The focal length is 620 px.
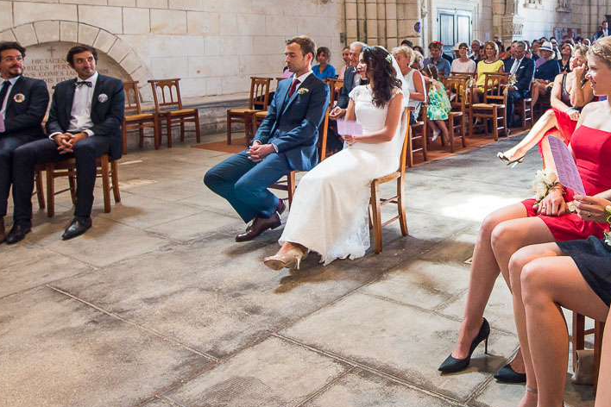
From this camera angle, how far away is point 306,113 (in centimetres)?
415

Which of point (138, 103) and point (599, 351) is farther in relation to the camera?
point (138, 103)

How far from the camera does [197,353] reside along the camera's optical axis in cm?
270

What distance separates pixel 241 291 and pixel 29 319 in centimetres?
94

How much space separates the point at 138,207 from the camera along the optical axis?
522cm

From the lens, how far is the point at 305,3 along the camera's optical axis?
9.81 metres

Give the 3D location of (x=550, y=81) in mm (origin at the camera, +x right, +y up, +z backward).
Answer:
(3771, 1875, -8875)

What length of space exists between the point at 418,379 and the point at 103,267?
2.20 metres

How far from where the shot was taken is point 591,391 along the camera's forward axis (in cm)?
214

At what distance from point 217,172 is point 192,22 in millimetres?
4887

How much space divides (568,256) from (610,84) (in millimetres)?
873

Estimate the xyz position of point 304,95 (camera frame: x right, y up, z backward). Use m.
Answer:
(0.01, 0.73, -4.13)

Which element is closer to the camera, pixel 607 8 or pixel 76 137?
pixel 76 137

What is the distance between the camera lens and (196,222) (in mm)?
4705

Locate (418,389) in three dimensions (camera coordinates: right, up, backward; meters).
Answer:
(0.41, -0.66, -2.24)

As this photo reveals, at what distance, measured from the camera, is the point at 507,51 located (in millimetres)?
12272

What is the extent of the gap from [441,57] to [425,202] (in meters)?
5.48

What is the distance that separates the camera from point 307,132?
4.13 meters

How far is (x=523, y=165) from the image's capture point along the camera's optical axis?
629cm

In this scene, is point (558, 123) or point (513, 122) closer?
point (558, 123)

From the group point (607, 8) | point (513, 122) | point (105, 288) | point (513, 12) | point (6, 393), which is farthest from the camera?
point (607, 8)

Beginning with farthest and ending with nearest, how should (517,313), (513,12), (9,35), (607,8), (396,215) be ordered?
(607,8) > (513,12) > (9,35) > (396,215) > (517,313)

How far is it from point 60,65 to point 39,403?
19.4ft
